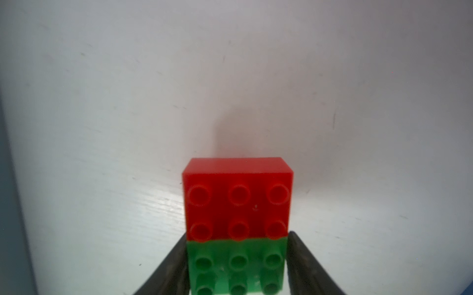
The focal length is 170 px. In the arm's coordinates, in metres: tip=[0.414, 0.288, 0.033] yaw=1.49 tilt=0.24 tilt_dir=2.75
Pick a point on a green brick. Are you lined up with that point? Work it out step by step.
Green brick: pixel (236, 265)
Where the gripper would land: (239, 240)
Error right in the picture ≈ -0.003 m
Error up in the picture ≈ 0.007 m (as if seen from straight overhead; perspective puts the point's pixel below the landing spot)
Picture right, in the arm's axes = (cos(yaw), sin(yaw)) = (cos(1.49), sin(1.49)) = (0.081, 0.997)
Picture up, in the arm's axes = (-sin(yaw), cos(yaw)) = (-0.997, 0.081)
Move = error right * picture right + error up * picture up = -0.003 * (0.081, 0.997) + 0.007 * (-0.997, 0.081) = (-0.007, -0.002) m
Goal = tip + move = (0.414, 0.288) + (-0.007, -0.002) = (0.407, 0.286) m
Distance to move = sqrt((-0.007)^2 + (-0.002)^2) = 0.007 m
Lined up (within 0.02 m)? 0.007 < 0.02, so yes
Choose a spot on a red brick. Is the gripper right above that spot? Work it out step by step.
Red brick: pixel (238, 204)
Where the gripper would land: (239, 240)
Error right in the picture ≈ -0.002 m
Error up in the picture ≈ 0.035 m
Picture right, in the arm's axes = (cos(yaw), sin(yaw)) = (cos(1.49), sin(1.49)) = (0.081, 0.997)
Picture up, in the arm's axes = (-sin(yaw), cos(yaw)) = (-0.997, 0.081)
Move = error right * picture right + error up * picture up = -0.002 * (0.081, 0.997) + 0.035 * (-0.997, 0.081) = (-0.035, 0.001) m
Goal = tip + move = (0.414, 0.288) + (-0.035, 0.001) = (0.379, 0.289) m
Distance to move = sqrt((-0.035)^2 + 0.001^2) = 0.035 m
Lined up (within 0.02 m)? 0.035 >= 0.02, so no
